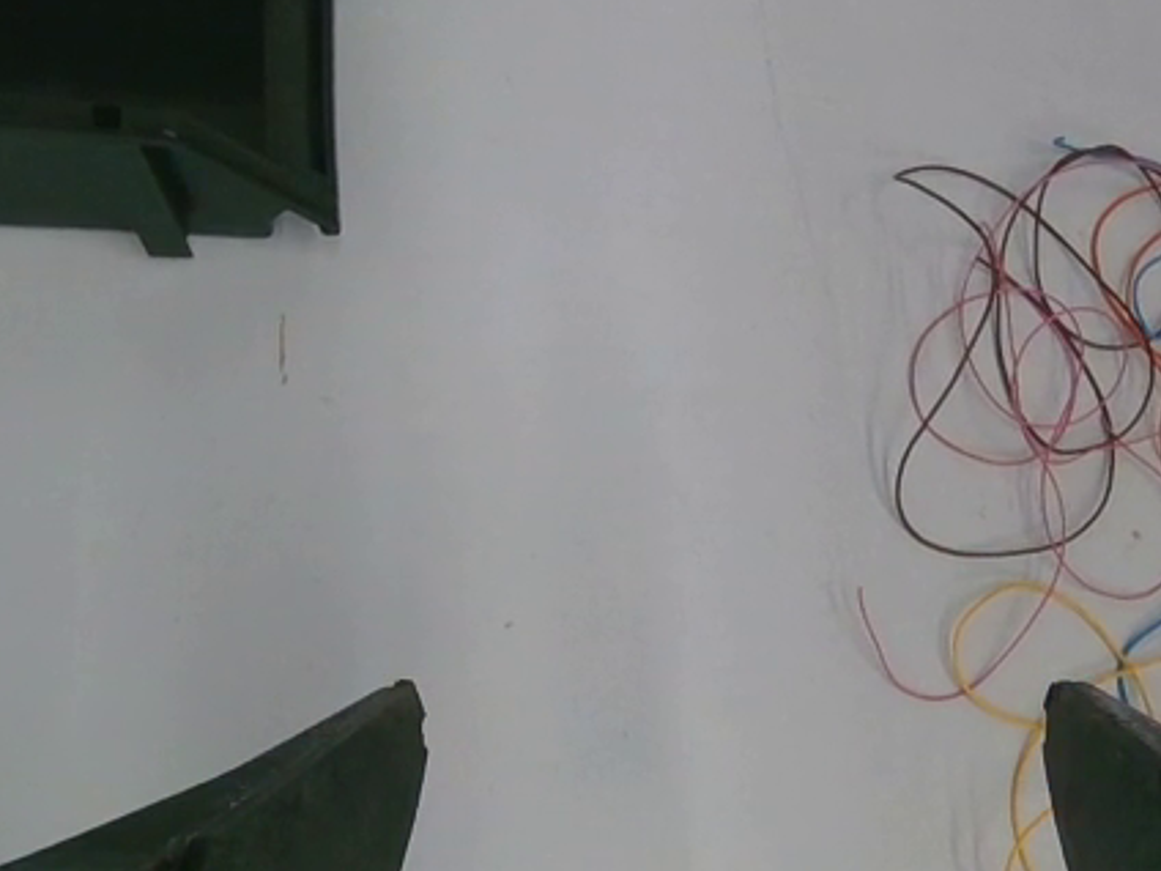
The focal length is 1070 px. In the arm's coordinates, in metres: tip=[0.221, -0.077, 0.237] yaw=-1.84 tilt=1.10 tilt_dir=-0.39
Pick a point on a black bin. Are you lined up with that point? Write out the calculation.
Black bin: at (116, 69)
Spot straight below the gripper: (577, 759)
Gap right in the picture ≈ -0.169 m
Gap up in the picture ≈ 0.236 m
Picture right, in the arm's axes = (cos(yaw), sin(yaw)) = (cos(-1.84), sin(-1.84)) = (-0.266, -0.964)
Picture up, in the arm's axes = (-sin(yaw), cos(yaw)) = (0.964, -0.266)
Move = gap right · picture right + gap up · picture up = -0.169 · (-0.266, -0.964) + 0.236 · (0.964, -0.266) = (0.272, 0.100) m
New position = tip + move = (0.221, -0.077) + (0.272, 0.100) = (0.493, 0.023) m
Length of the move = √(0.272² + 0.100²) = 0.290 m
Lined up (within 0.02 m)? 0.290 ≥ 0.02, so no
